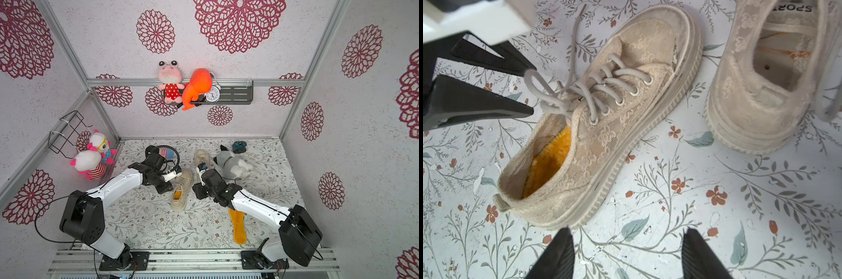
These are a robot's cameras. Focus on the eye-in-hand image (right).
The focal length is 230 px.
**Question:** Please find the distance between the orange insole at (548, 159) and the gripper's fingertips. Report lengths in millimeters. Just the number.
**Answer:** 147

